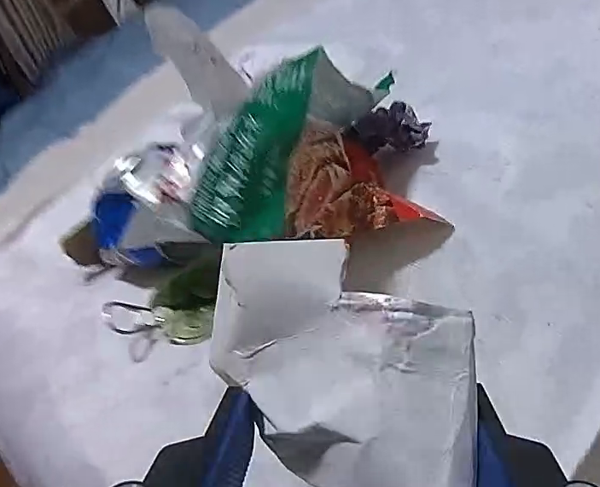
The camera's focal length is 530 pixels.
Input: Which has more distance from the camera: point (x=96, y=177) or point (x=406, y=139)?
Output: Point (x=96, y=177)
Input: Say the depth of point (x=254, y=135). Answer in millimeters.
Output: 197 mm
Input: In this picture, how far from the camera is the white wrapper near (x=379, y=410) (millimeters)?
Output: 108 mm
